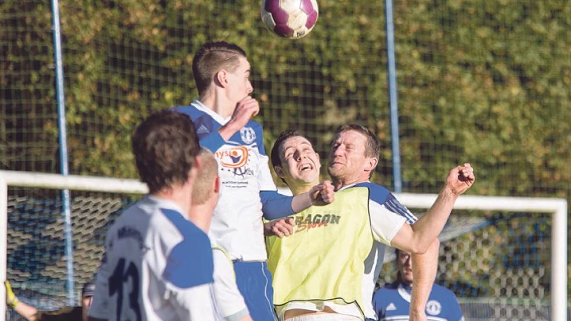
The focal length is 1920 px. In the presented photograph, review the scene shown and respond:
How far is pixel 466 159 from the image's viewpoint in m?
22.2

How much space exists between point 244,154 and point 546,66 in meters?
14.9

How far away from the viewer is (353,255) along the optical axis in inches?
348

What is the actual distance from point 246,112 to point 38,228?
228 inches

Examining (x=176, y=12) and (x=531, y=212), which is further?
(x=176, y=12)

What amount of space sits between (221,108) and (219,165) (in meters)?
0.43

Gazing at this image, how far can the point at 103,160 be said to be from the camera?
747 inches

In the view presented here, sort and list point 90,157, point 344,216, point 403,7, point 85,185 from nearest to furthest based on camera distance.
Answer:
point 344,216 < point 85,185 < point 90,157 < point 403,7

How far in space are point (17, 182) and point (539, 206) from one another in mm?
4913

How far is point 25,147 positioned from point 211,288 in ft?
39.1

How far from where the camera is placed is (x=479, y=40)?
74.3ft

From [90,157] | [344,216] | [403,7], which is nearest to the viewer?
[344,216]

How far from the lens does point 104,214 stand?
14.0 metres

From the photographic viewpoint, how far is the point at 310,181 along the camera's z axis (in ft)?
31.2

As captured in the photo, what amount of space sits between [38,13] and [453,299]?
239 inches

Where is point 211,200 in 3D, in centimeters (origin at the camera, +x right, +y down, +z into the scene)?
(-24, 13, 628)

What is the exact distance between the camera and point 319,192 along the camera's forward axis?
7766 millimetres

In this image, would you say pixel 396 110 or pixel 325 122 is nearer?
pixel 396 110

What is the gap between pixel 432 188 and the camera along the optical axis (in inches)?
850

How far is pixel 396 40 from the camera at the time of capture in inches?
856

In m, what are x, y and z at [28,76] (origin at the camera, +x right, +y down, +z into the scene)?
(-2.40, -0.79, 17.89)

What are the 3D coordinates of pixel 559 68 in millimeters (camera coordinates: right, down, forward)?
(3307, -1109, 23172)
